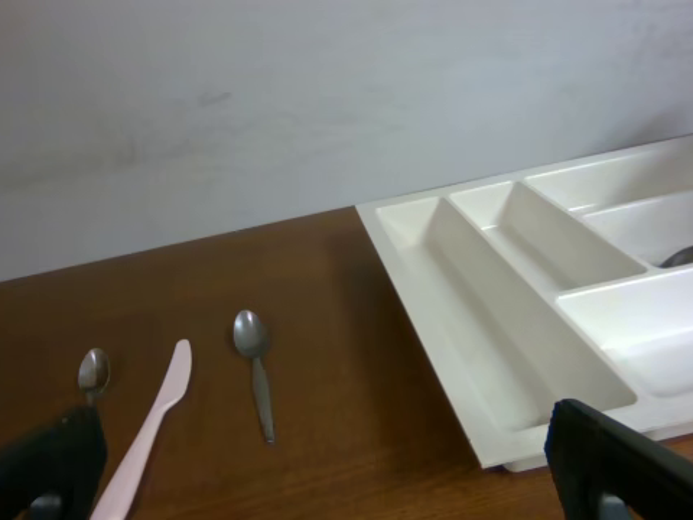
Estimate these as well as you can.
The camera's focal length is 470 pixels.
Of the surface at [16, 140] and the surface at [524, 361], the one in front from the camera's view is the surface at [524, 361].
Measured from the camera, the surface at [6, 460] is 0.067 m away.
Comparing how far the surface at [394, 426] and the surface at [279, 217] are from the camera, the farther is the surface at [279, 217].
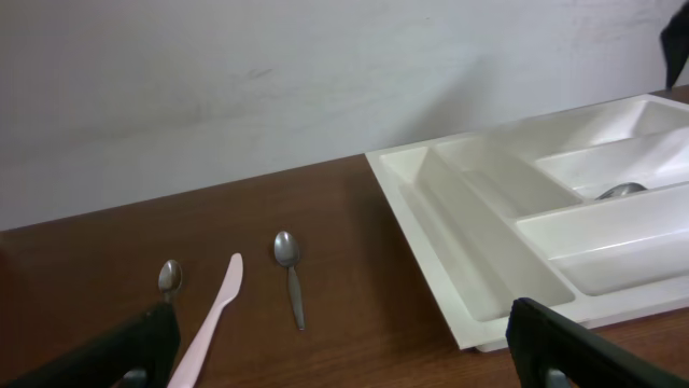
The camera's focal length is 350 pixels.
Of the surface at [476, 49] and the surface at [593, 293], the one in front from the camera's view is the surface at [593, 293].
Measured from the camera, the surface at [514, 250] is 0.309 m away.
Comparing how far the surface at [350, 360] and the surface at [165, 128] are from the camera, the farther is the surface at [165, 128].
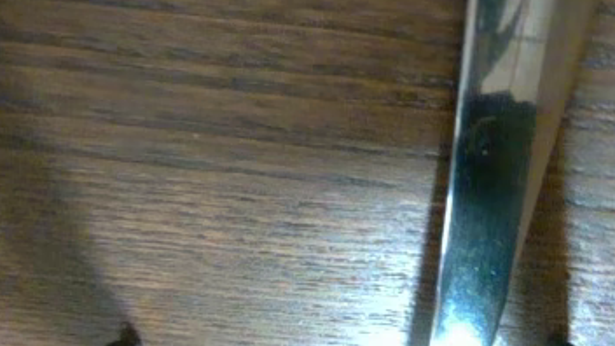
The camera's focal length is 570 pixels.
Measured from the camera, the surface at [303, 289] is 0.090 m away.
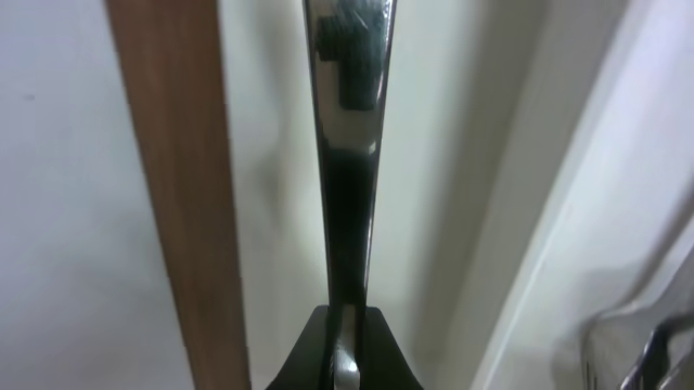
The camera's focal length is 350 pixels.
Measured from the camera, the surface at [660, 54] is 0.118 m away.
